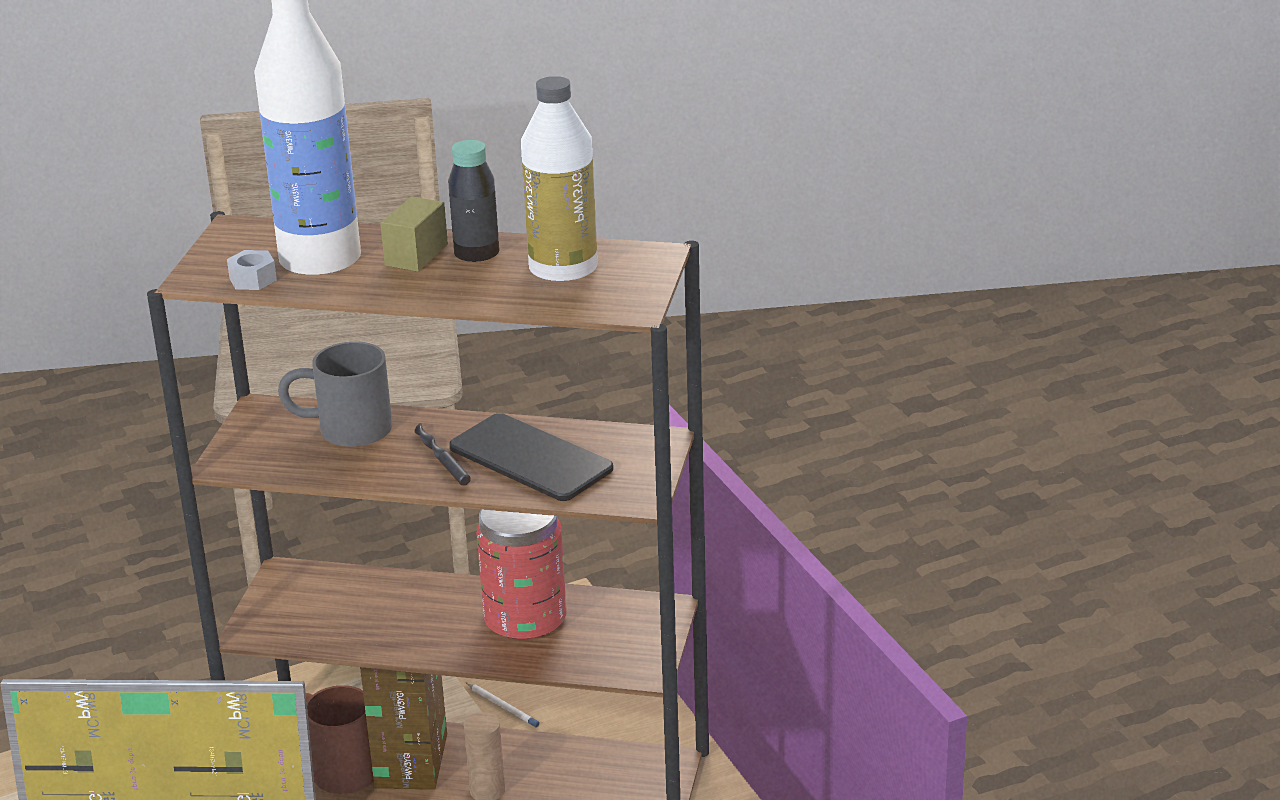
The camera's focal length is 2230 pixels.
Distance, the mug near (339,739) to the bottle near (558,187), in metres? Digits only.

0.67

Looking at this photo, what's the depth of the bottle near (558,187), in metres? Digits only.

1.96

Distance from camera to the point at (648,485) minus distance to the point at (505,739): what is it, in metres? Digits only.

-0.31

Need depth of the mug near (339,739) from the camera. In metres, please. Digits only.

2.29

